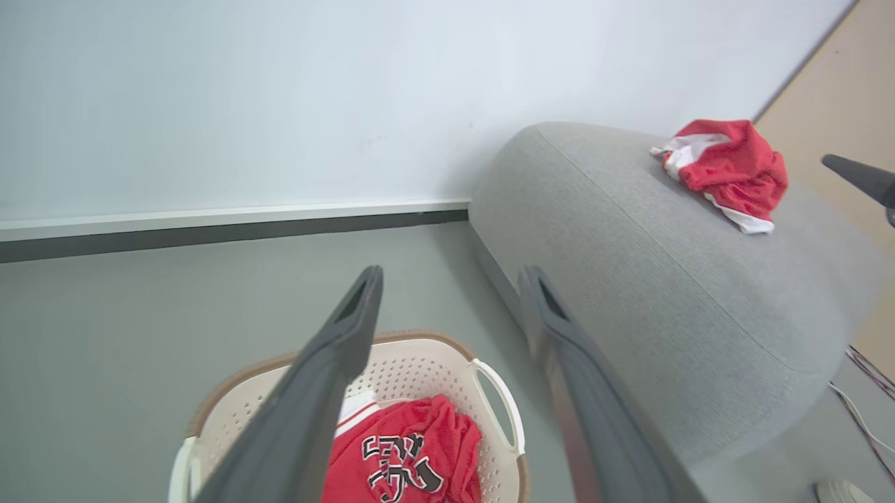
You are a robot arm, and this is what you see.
Q: How long is it, the clothing located at (719, 158)?
A) 7 inches
B) 4 inches
A: A) 7 inches
Q: Depth of the red lettered jersey from the viewer?
A) 16 inches
B) 10 inches
A: A) 16 inches
Q: I need the width of the clothing located at (719, 158).
A) 4 inches
B) 2 inches
A: A) 4 inches
